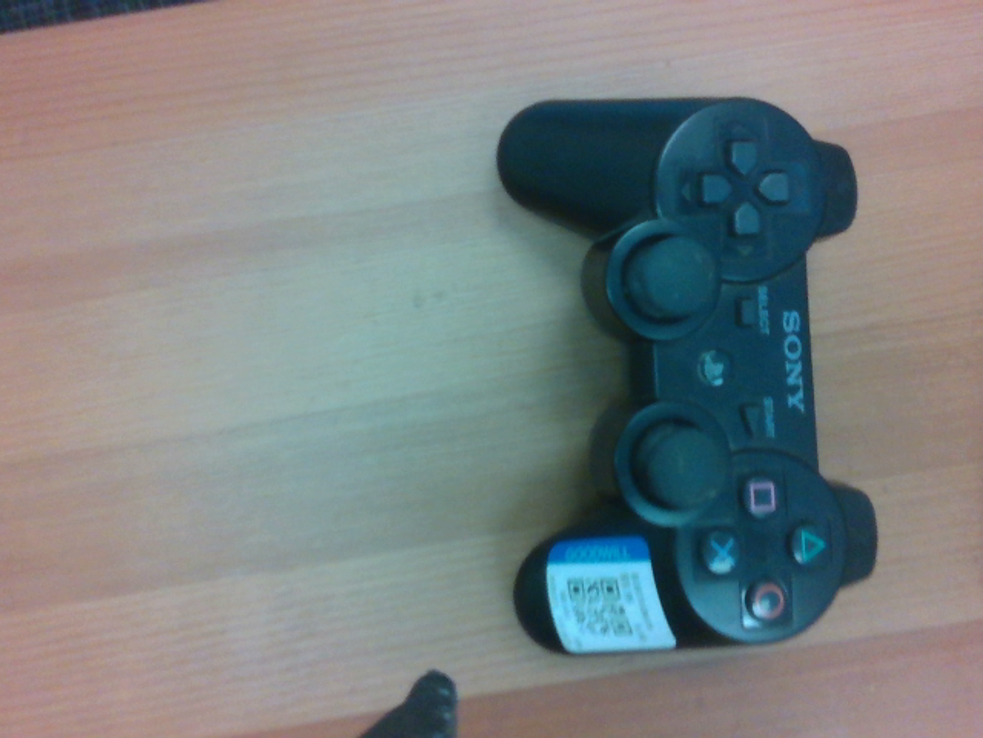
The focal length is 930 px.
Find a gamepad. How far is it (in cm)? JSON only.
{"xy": [722, 541], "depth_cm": 22.0}
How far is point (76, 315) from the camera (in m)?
0.268
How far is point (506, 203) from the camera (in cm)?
27.0
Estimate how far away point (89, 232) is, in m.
0.268
